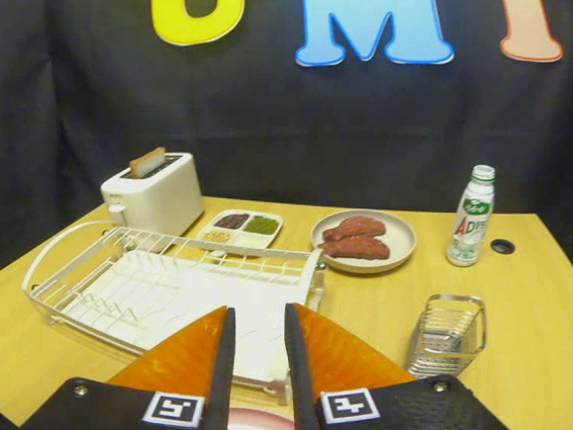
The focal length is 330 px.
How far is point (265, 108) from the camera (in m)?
0.78
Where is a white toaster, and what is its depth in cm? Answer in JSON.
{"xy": [156, 201], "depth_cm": 61.4}
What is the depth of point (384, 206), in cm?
76.6
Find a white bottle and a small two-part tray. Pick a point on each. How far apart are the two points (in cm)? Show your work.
White bottle: pixel (475, 208), depth ≈ 45.0 cm
Small two-part tray: pixel (246, 229), depth ≈ 68.6 cm
Difference across the image ≈ 38.1 cm
Depth difference = 68.6 - 45.0 = 23.6 cm
Total distance = sqrt(difference across the image^2 + depth difference^2) = sqrt(38.1^2 + 23.6^2) = 44.8 cm
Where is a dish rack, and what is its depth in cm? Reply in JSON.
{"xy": [147, 279], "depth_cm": 53.9}
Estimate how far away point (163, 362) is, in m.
0.09
